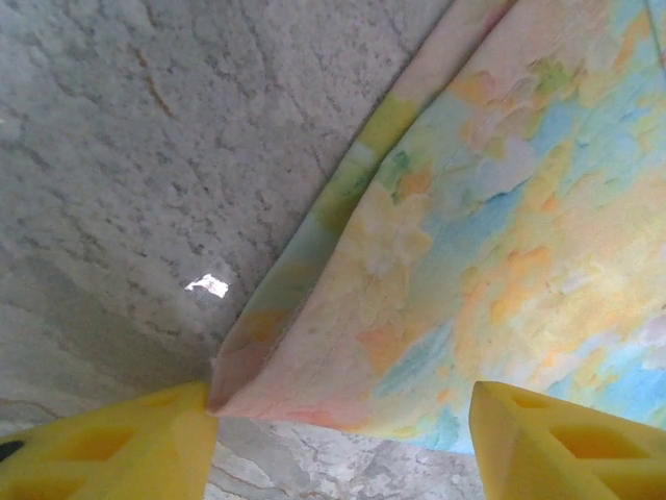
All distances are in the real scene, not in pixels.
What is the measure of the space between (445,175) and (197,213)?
5.3cm

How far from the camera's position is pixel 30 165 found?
62mm

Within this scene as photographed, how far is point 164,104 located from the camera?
0.07 meters

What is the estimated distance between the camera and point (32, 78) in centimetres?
5.7

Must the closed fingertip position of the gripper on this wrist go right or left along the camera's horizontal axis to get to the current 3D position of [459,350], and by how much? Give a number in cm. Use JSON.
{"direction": "right", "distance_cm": 3.2}

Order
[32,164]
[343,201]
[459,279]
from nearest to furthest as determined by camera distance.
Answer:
1. [32,164]
2. [343,201]
3. [459,279]

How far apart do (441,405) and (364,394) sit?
30 millimetres

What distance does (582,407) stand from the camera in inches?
2.96

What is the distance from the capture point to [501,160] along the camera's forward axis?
3.68 inches

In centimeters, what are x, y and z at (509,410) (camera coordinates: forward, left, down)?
(7.4, -3.1, 2.9)

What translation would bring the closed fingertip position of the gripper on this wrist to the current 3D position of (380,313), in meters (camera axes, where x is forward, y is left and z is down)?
(0.002, -0.008, -0.021)

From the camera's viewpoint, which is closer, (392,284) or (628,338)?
(392,284)

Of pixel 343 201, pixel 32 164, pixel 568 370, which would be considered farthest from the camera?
pixel 568 370

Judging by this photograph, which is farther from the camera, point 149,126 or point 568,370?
point 568,370

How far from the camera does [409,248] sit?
0.10 metres

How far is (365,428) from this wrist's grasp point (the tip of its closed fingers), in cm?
1.9

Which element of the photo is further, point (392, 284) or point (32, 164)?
point (392, 284)

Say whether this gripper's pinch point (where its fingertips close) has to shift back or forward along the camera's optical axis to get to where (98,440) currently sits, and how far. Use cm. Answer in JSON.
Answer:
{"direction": "back", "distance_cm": 2.2}

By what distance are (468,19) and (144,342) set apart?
90 millimetres

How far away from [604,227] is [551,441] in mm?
77

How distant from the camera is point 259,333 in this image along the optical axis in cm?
8.8

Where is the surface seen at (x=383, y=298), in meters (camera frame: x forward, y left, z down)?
(0.095, -0.010, 0.011)

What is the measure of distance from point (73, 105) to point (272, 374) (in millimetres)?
59

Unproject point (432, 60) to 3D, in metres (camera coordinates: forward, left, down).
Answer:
(0.077, -0.018, -0.036)

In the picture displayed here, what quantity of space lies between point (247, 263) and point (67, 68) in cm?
4.4

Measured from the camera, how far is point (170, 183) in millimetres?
71

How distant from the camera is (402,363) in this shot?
10.3 centimetres
